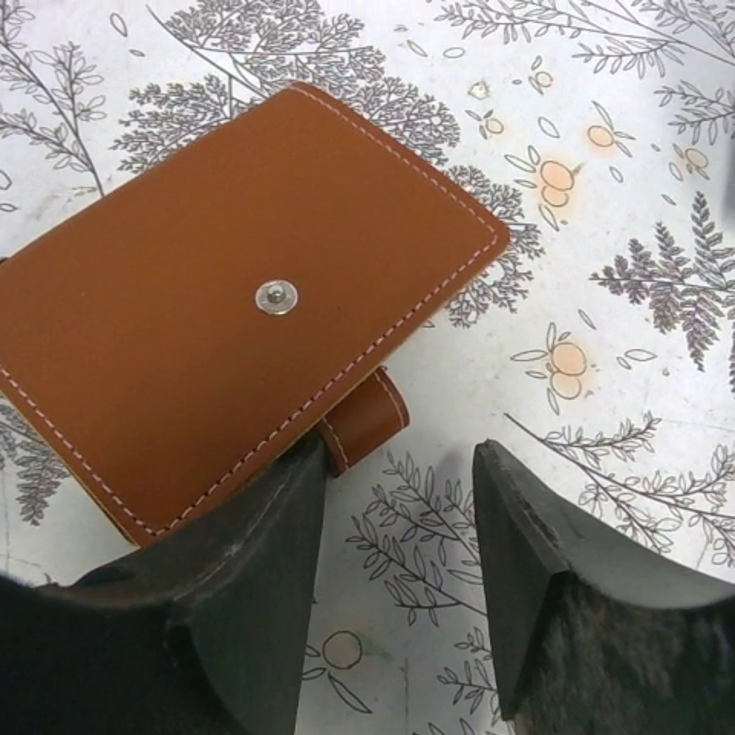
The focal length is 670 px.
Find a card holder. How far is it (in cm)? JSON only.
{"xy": [181, 328], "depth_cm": 13.3}
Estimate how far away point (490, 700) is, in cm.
14.6
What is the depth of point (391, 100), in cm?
19.8
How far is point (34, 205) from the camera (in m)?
0.165
